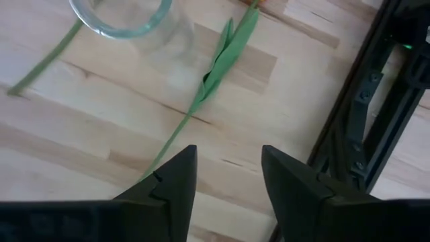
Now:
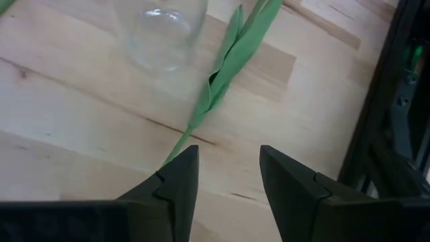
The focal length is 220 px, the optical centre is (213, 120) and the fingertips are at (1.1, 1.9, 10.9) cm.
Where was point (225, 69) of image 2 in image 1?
[215, 70]
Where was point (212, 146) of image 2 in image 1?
[208, 124]
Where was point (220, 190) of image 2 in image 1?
[214, 157]
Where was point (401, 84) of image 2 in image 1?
[364, 81]
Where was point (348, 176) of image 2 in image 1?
[317, 154]
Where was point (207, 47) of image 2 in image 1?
[205, 52]
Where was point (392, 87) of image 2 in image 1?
[357, 83]
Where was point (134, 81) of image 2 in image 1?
[153, 79]
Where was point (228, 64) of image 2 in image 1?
[218, 67]
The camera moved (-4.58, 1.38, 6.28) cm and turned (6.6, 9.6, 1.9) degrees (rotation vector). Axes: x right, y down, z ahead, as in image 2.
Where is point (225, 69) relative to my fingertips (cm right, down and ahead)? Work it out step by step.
Match in image 1: (215, 70)
Lens distortion: small
Corrected for the turn = (215, 70) rotated by (-6.6, -9.6, -1.9) degrees = (177, 96)
Shift in x = 177 - 225 = -48 px
Pixels from centre = 177 - 213 = -36 px
Depth = (focal length * move right - pixels from centre * move ahead) / shift = (220 * (-4.58) - (-36) * 6.28) / (-48) = (-1007.6 - (-226.08)) / (-48) = -781.52 / (-48) = 16.3 cm
Right of the camera = (x - centre x) * depth / focal length = (225 - 213) * 16.3 / 220 = 0.9 cm
Down from the camera = (y - centre y) * depth / focal length = (69 - 120) * 16.3 / 220 = -3.8 cm
Offset = (right, down, depth) - fingertips = (0.9, -3.8, 16.3) - (1.1, 1.9, 10.9) = (-0.2, -5.7, 5.4) cm
Between the fingers? no
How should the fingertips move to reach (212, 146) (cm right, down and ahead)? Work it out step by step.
Match in image 1: (208, 124)
Lens distortion: small
Corrected for the turn = (208, 124) rotated by (-6.6, -9.6, -1.9) degrees = (171, 151)
Shift in x = 171 - 212 = -41 px
Pixels from centre = 171 - 213 = -42 px
Depth = (focal length * move right - pixels from centre * move ahead) / shift = (220 * (-4.58) - (-42) * 6.28) / (-41) = (-1007.6 - (-263.76)) / (-41) = -743.84 / (-41) = 18.1 cm
Right of the camera = (x - centre x) * depth / focal length = (212 - 213) * 18.1 / 220 = -0.1 cm
Down from the camera = (y - centre y) * depth / focal length = (146 - 120) * 18.1 / 220 = 2.1 cm
Offset = (right, down, depth) - fingertips = (-0.1, 2.1, 18.1) - (1.1, 1.9, 10.9) = (-1.2, 0.2, 7.2) cm
Between the fingers? no
